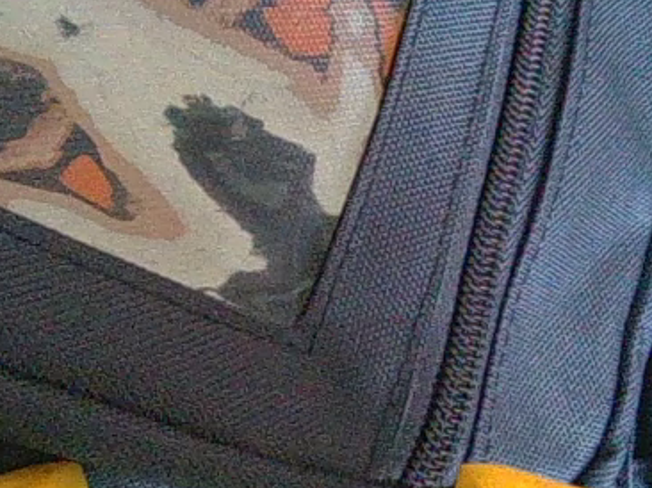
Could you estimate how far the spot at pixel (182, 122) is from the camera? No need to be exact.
Approximately 11 centimetres.
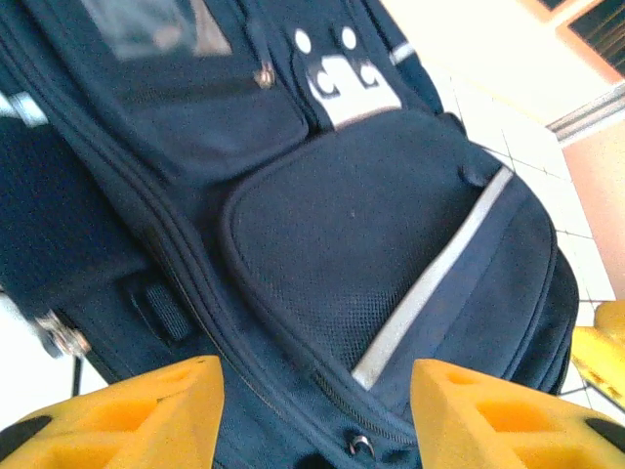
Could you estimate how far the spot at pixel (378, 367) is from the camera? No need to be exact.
Approximately 17 centimetres.
